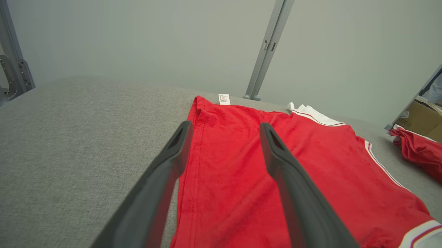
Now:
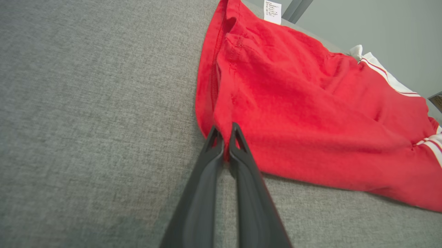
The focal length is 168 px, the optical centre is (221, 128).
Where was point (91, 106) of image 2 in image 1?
[136, 160]
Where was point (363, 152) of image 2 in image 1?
hidden
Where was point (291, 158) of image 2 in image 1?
[237, 172]
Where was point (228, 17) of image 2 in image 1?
[197, 108]
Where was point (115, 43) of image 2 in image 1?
[142, 132]
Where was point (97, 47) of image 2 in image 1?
[135, 135]
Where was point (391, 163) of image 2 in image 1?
[309, 169]
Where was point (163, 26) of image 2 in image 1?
[164, 120]
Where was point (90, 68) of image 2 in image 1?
[133, 145]
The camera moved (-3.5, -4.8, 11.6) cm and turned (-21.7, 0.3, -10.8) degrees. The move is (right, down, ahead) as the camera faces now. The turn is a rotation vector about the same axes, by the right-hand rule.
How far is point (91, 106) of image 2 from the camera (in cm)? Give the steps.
Match in image 1: (136, 160)
Lens distortion: small
Without the rotation = (136, 160) rotated by (21.7, -0.3, 10.8) degrees = (135, 79)
Disparity in x = 135 - 91 = 44 px
Pixels from centre = 135 - 221 = -86 px
Depth = (focal length · move right - pixels from centre · move ahead) / disparity = (168 · (-3.5) - (-86) · 11.6) / 44 = (-588 - (-997.6)) / 44 = 409.6 / 44 = 9.3 cm
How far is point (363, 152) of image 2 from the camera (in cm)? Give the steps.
Match in image 1: hidden, so can't triangulate
Estimated depth ≈ 15.4 cm
